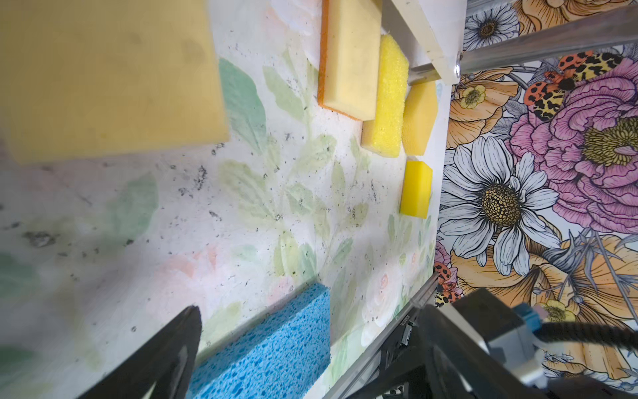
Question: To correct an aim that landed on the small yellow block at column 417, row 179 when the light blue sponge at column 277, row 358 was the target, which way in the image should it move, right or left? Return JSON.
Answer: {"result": "left"}

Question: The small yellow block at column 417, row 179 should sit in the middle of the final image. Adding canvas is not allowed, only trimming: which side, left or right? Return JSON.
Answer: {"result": "left"}

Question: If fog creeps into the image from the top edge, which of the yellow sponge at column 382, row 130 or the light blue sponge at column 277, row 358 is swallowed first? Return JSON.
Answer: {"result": "the yellow sponge"}

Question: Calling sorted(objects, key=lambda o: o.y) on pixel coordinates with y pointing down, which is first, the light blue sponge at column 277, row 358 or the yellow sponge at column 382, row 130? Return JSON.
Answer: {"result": "the yellow sponge"}

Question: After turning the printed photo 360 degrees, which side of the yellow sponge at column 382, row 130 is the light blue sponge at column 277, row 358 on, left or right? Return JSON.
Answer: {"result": "left"}

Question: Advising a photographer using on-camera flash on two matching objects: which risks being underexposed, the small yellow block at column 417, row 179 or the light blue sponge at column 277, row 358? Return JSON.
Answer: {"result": "the small yellow block"}

